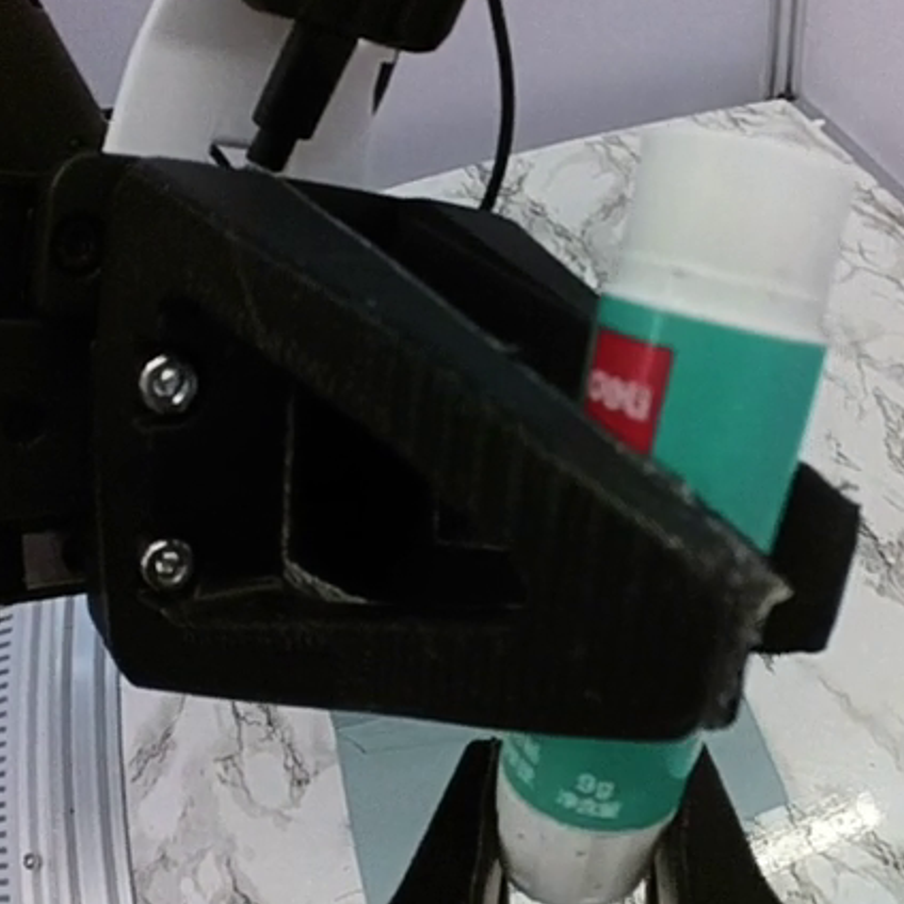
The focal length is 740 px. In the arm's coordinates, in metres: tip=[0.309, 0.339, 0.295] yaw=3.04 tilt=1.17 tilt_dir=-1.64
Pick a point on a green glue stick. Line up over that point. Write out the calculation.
Green glue stick: at (706, 354)
Where the gripper would land: (557, 770)
Gap right in the image: about 0.016 m
Gap up in the image: about 0.014 m
Image right, in the arm's axes = (cos(yaw), sin(yaw)) = (cos(3.04), sin(3.04)) = (-0.995, 0.101)
Image up, in the arm's axes = (-sin(yaw), cos(yaw)) = (-0.101, -0.995)
Move = gap right * image right + gap up * image up = 0.016 * (-0.995, 0.101) + 0.014 * (-0.101, -0.995) = (-0.017, -0.012) m
Goal = tip + move = (0.309, 0.339) + (-0.017, -0.012) = (0.292, 0.327) m
Length of the move = sqrt((-0.017)^2 + (-0.012)^2) = 0.021 m
Lined up before the move (within 0.02 m)? 0.021 >= 0.02, so no
